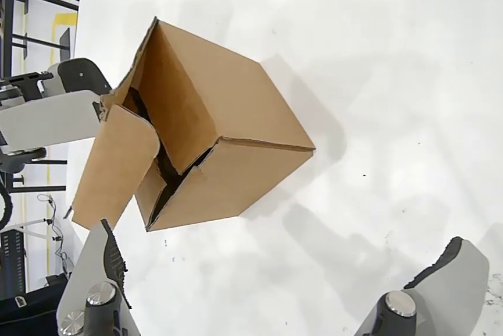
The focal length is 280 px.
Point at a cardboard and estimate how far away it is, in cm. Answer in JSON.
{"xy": [197, 134], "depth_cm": 12.7}
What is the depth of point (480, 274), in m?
0.076
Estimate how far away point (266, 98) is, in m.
0.166
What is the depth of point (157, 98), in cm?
14.5
